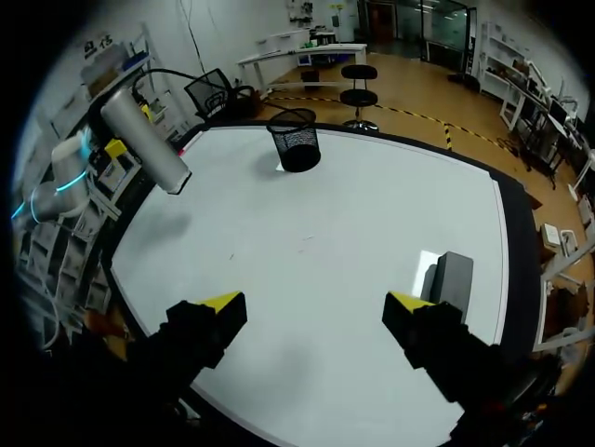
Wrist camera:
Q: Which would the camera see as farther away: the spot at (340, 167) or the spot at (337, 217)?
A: Of the spot at (340, 167) and the spot at (337, 217), the more remote from the camera is the spot at (340, 167).
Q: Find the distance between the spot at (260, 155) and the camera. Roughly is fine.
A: The spot at (260, 155) is at a depth of 17 in.
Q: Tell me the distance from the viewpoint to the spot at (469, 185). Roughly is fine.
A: The spot at (469, 185) has a depth from the camera of 11 in.
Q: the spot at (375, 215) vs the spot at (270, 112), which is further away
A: Of the spot at (375, 215) and the spot at (270, 112), the one with the larger depth is the spot at (270, 112).
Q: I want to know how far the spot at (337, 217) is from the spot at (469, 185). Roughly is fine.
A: The distance of the spot at (337, 217) from the spot at (469, 185) is about 11 in.
